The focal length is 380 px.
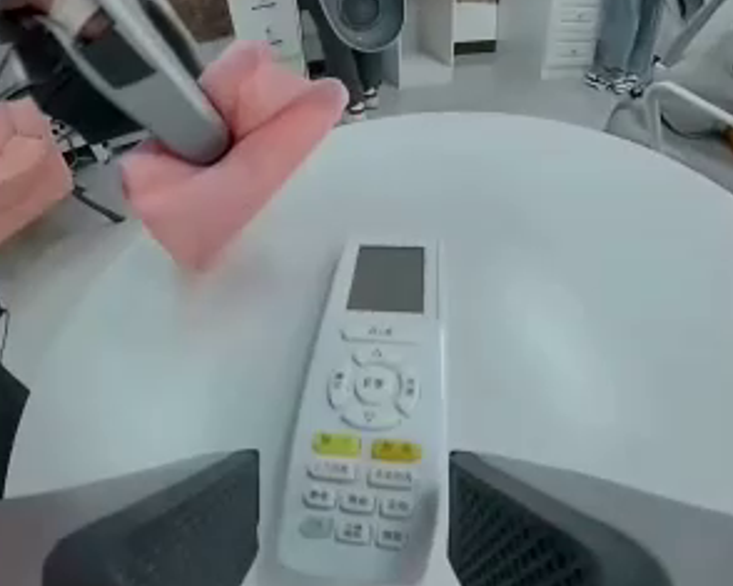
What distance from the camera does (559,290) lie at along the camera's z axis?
0.643 ft

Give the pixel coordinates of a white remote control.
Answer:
(367, 412)

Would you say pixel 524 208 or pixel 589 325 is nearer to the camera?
pixel 589 325

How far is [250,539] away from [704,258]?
301 mm

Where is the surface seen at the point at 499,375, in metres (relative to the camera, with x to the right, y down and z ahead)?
(0.064, 0.040, 0.174)

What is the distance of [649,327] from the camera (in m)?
0.180

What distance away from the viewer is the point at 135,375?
181 millimetres

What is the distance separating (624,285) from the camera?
0.645 ft

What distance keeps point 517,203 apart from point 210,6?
268.2cm

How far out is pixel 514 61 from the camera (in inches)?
86.69

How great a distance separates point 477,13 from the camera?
86.39 inches

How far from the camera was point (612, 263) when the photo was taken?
206 millimetres

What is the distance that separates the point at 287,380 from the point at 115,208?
196.2 centimetres

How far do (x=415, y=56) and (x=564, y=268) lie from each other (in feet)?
8.385

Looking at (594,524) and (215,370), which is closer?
(594,524)

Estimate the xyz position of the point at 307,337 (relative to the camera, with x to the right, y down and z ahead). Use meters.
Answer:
(-0.030, 0.023, 0.191)

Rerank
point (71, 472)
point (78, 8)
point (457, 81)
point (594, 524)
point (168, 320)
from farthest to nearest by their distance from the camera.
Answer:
point (457, 81) > point (168, 320) > point (71, 472) > point (78, 8) > point (594, 524)

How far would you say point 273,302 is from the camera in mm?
205
